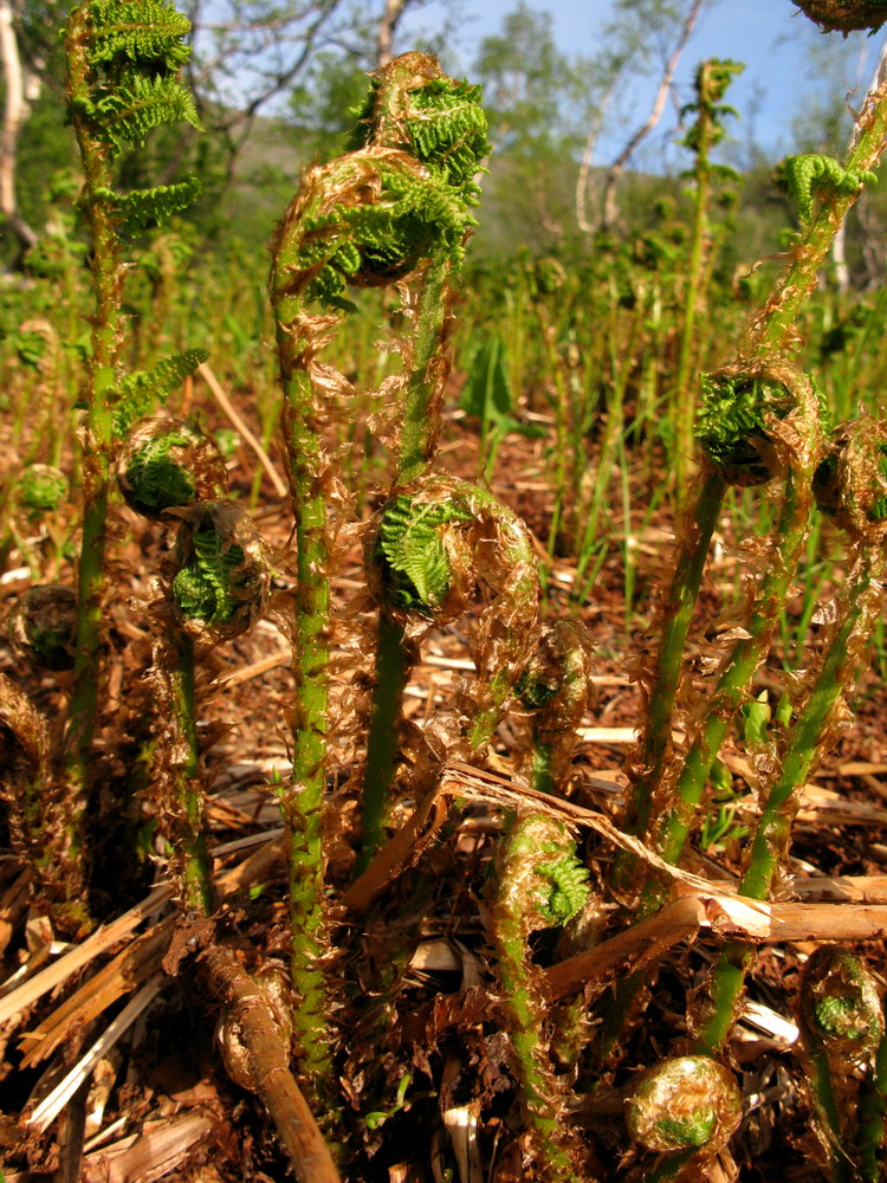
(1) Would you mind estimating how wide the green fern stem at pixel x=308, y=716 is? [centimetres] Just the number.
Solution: 0.9
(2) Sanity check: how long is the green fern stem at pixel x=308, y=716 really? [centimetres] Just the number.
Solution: 18.9
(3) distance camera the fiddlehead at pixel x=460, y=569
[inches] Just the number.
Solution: 10.9
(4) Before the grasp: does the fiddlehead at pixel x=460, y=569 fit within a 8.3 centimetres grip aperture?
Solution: yes
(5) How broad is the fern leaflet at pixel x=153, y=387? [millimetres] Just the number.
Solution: 12
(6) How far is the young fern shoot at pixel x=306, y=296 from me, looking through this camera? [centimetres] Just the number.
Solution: 25.6
